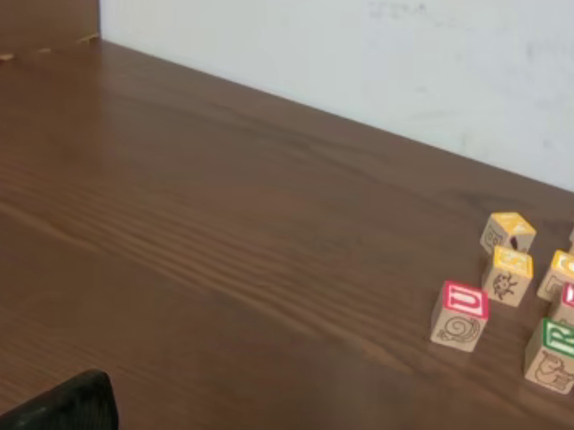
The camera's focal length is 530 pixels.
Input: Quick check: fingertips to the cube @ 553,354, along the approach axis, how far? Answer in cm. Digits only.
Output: 18.2
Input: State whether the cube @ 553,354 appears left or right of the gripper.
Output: right
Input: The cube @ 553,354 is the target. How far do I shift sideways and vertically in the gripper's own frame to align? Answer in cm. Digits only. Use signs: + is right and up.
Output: 11.6, -14.6
